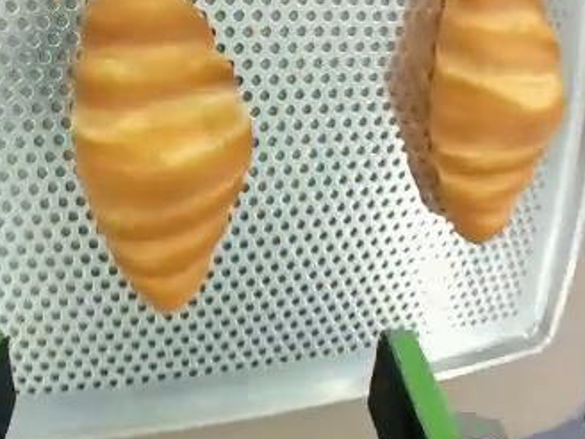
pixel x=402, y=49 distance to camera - 12 inches
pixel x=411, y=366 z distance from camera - 5 inches
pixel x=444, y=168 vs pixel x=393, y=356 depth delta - 7 inches
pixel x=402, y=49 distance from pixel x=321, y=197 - 3 inches
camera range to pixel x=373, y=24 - 11 inches
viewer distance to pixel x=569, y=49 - 13 inches
